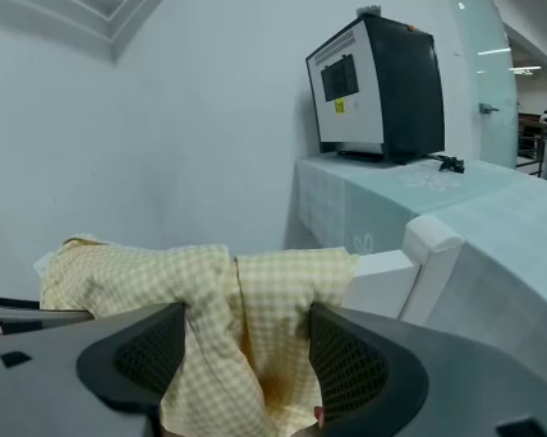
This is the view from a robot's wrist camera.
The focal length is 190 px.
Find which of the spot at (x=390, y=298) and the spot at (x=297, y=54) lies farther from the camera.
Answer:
The spot at (x=297, y=54).
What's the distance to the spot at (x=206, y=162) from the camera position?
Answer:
102.8 cm.
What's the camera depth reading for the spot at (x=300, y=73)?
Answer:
88.7 cm.
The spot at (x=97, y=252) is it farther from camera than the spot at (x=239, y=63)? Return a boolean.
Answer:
False
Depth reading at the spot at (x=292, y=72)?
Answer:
88.1 cm.
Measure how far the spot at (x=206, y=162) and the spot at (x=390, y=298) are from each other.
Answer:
109.1 cm.
